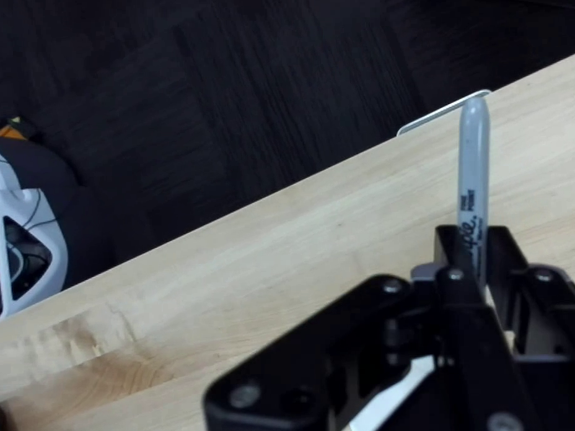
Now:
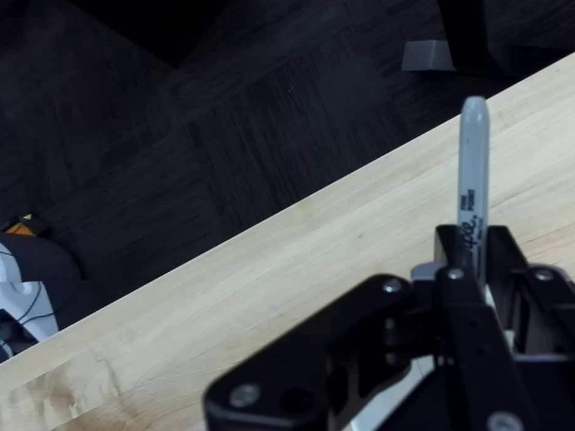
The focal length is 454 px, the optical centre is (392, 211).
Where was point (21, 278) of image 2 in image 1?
[20, 186]
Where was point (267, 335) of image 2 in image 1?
[258, 302]
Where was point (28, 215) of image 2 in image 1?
[16, 118]
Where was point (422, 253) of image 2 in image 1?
[396, 245]
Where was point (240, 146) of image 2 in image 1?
[229, 57]
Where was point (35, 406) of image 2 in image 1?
[62, 344]
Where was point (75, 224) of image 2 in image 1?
[66, 129]
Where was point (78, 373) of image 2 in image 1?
[97, 321]
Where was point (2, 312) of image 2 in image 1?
[6, 218]
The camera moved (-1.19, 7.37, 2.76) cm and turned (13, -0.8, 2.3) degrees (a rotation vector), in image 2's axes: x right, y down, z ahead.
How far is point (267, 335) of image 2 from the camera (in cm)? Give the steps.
In image 1: (258, 302)
Lens distortion: small
Corrected for the turn = (258, 302) rotated by (-13, 0.8, -2.3) degrees = (261, 421)
Shift in y = 421 - 335 = 86 px
Pixels from centre = 421 - 211 = 210 px
Depth = (focal length × move down - pixels from centre × move ahead) / shift = (454 × 7.37 - 210 × 2.76) / 86 = (3345.98 - 579.6) / 86 = 2766.38 / 86 = 32.2 cm
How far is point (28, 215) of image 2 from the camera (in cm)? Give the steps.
In image 1: (16, 118)
Lens distortion: small
Corrected for the turn = (16, 118) rotated by (-13, 0.8, -2.3) degrees = (31, 237)
Shift in y = 237 - 215 = 22 px
Pixels from centre = 237 - 211 = 26 px
Depth = (focal length × move down - pixels from centre × move ahead) / shift = (454 × 7.37 - 26 × 2.76) / 22 = (3345.98 - 71.76) / 22 = 3274.22 / 22 = 148.8 cm
